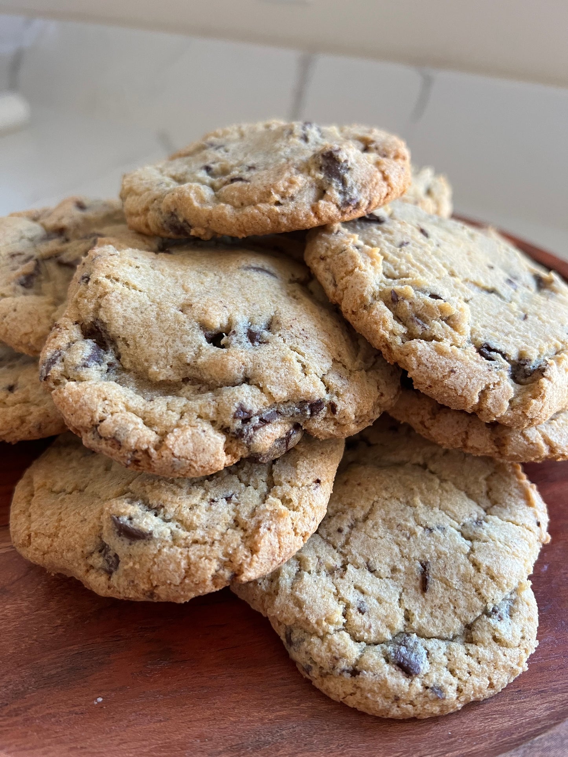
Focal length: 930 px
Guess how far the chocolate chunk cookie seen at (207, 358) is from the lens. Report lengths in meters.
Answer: 0.211 meters.
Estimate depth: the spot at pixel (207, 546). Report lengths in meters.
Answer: 0.205 meters.
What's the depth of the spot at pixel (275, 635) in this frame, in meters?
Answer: 0.222 meters.
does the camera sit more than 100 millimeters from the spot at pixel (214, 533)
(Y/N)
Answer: Y.
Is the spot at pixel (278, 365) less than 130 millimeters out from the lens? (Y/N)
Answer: N.
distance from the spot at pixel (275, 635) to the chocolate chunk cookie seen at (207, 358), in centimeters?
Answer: 6.9 centimeters.
